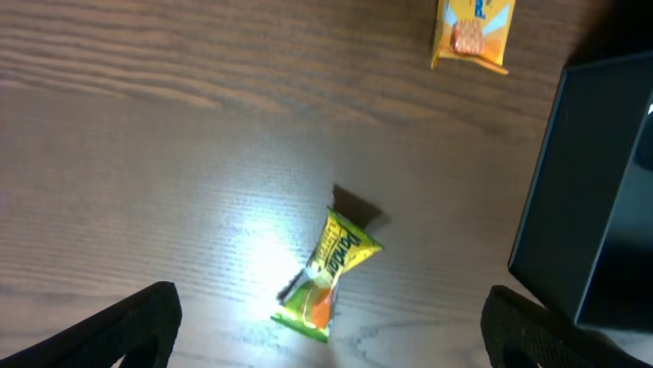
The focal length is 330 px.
L/R of the orange-yellow packet @ x=472, y=20 w.r.t. gripper:
right
the green packet @ x=345, y=246 left or right of hand:
right
TCP vertical move in camera frame for the orange-yellow packet @ x=472, y=20:
up
gripper advance needed to reach the orange-yellow packet @ x=472, y=20:
18.8 centimetres
